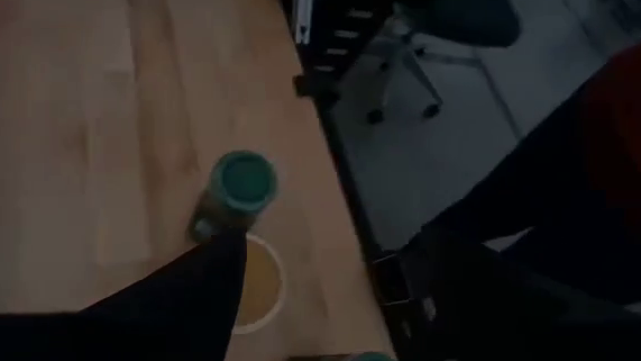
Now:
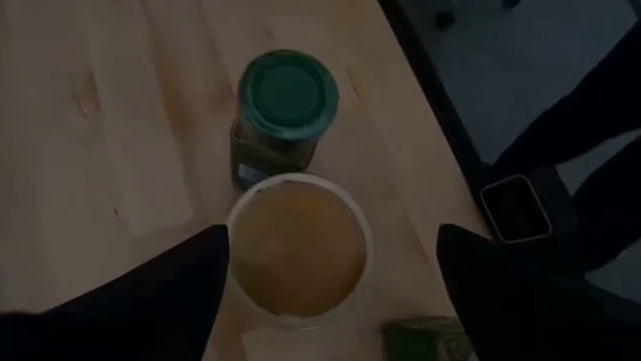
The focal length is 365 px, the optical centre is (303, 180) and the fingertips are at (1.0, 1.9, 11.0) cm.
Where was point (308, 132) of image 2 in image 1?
[254, 207]
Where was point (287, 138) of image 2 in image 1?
[240, 209]
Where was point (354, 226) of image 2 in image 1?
[275, 273]
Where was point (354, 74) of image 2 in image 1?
[290, 166]
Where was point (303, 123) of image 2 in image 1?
[252, 201]
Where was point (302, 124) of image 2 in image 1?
[251, 201]
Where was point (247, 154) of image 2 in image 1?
[207, 215]
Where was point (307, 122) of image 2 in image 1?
[255, 200]
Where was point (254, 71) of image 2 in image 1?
[224, 162]
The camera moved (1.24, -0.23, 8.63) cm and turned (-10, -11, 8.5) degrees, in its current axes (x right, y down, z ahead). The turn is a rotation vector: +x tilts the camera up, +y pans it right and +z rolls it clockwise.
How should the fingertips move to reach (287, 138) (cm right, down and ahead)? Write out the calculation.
Match in image 1: (240, 209)
Lens distortion: small
Corrected for the turn = (240, 209) rotated by (10, 11, -8.5) degrees = (311, 149)
Shift in x = 311 - 287 = 24 px
Pixels from centre = 311 - 303 = 8 px
Depth = (focal length * move right - pixels from centre * move ahead) / shift = (365 * 1.24 - 8 * 8.63) / 24 = (452.6 - 69.04) / 24 = 383.56 / 24 = 16.0 cm
Right of the camera = (x - centre x) * depth / focal length = (287 - 303) * 16.0 / 365 = -0.7 cm
Down from the camera = (y - centre y) * depth / focal length = (138 - 180) * 16.0 / 365 = -1.8 cm
From the fingertips = (right, down, depth) - fingertips = (-0.7, -1.8, 16.0) - (1.0, 1.9, 11.0) = (-1.7, -3.7, 5.0) cm
Between the fingers? no
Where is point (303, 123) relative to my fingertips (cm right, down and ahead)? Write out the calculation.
Match in image 1: (252, 201)
Lens distortion: small
Corrected for the turn = (252, 201) rotated by (10, 11, -8.5) degrees = (321, 139)
Shift in x = 321 - 303 = 18 px
Pixels from centre = 321 - 303 = 18 px
Depth = (focal length * move right - pixels from centre * move ahead) / shift = (365 * 1.24 - 18 * 8.63) / 18 = (452.6 - 155.34) / 18 = 297.26 / 18 = 16.5 cm
Right of the camera = (x - centre x) * depth / focal length = (303 - 303) * 16.5 / 365 = 0.0 cm
Down from the camera = (y - centre y) * depth / focal length = (123 - 180) * 16.5 / 365 = -2.6 cm
From the fingertips = (right, down, depth) - fingertips = (0.0, -2.6, 16.5) - (1.0, 1.9, 11.0) = (-1.0, -4.5, 5.5) cm
Between the fingers? no
